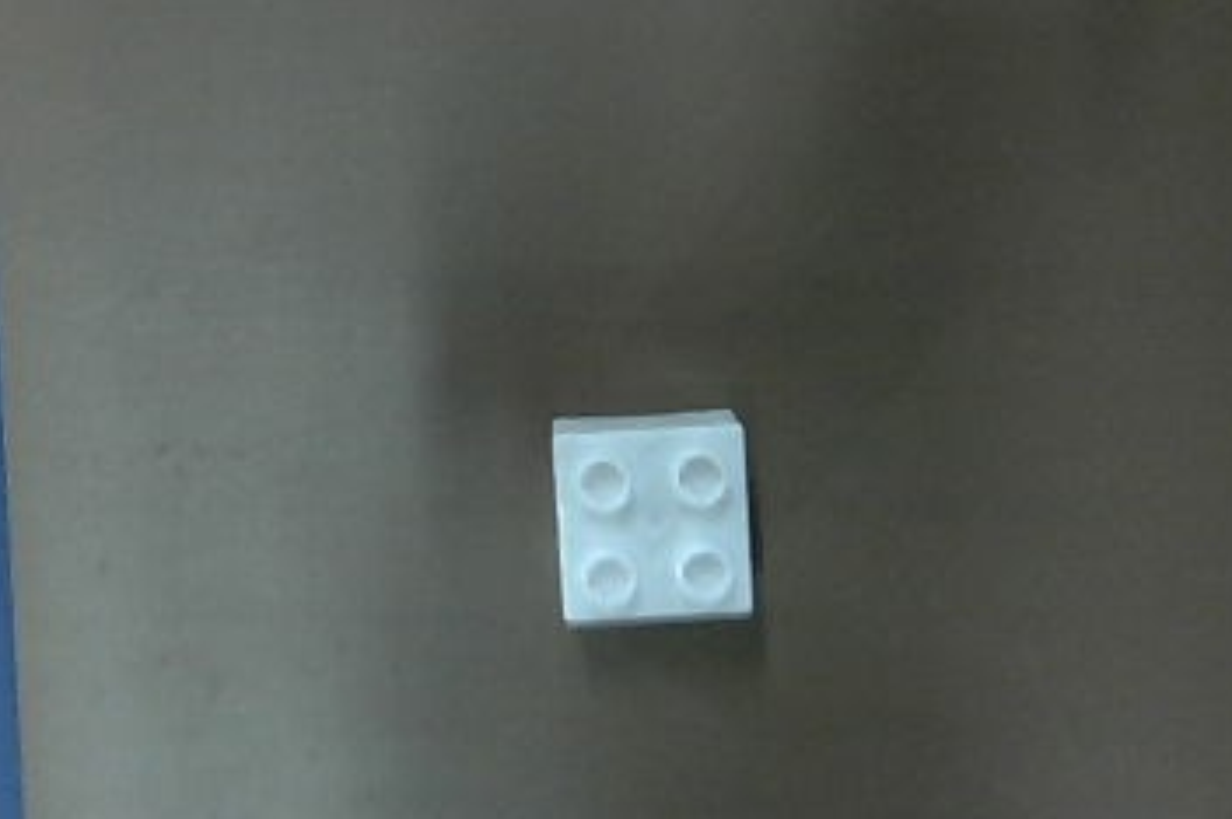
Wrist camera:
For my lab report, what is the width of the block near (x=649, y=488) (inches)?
~1.2 in
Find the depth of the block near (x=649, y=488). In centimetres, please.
~26.1 cm
